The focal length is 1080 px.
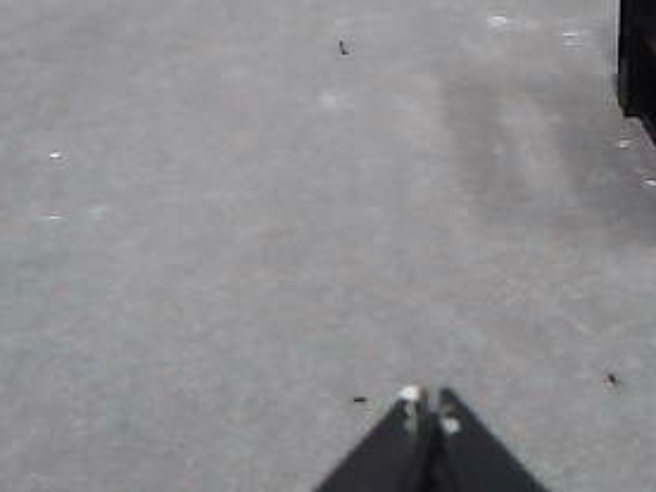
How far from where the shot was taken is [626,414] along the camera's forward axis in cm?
28.6

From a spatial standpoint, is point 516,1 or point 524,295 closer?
point 524,295

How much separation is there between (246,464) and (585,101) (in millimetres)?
222

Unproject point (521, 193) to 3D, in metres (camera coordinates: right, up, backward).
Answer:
(0.069, 0.019, -0.382)

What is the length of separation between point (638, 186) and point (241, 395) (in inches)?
6.35

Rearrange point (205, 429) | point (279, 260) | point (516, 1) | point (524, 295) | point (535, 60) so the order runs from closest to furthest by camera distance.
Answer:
point (205, 429)
point (524, 295)
point (279, 260)
point (535, 60)
point (516, 1)

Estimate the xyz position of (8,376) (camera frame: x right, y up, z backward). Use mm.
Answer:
(-95, -39, -337)

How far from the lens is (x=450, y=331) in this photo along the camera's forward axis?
12.79 inches

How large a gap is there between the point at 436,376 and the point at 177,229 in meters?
0.126

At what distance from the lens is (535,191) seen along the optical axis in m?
0.383

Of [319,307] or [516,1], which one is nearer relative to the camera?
[319,307]

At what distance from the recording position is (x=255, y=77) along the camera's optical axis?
19.21 inches

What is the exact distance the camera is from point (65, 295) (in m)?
0.367

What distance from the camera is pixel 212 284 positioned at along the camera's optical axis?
14.21 inches

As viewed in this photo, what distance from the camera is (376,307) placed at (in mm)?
338

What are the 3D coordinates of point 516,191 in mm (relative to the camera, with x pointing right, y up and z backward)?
(68, 20, -384)

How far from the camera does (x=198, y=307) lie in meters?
0.352

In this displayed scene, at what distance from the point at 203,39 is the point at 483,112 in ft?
0.538

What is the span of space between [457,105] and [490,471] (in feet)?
1.146

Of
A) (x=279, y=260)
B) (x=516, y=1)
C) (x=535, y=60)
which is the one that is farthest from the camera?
(x=516, y=1)

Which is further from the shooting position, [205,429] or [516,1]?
[516,1]

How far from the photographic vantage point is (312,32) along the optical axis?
0.522 m
